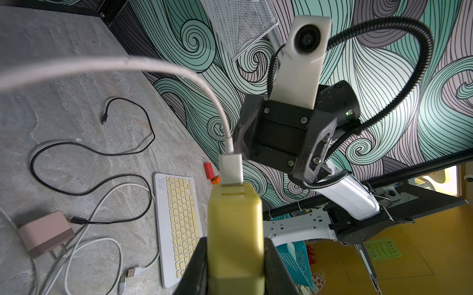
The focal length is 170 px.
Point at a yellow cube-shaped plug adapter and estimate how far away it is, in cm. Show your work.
Pixel: (235, 240)
Edge pixels: (207, 239), (263, 238)
Span in the image = √((263 - 207)² + (239 - 238)²) = 56 px
Physical span ≈ 2.5 cm
Depth = focal length · physical span / span in the image = 170 · 2.5 / 56 = 7.6 cm
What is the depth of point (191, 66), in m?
0.60
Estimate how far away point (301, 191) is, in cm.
81.2
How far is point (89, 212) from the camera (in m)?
0.30
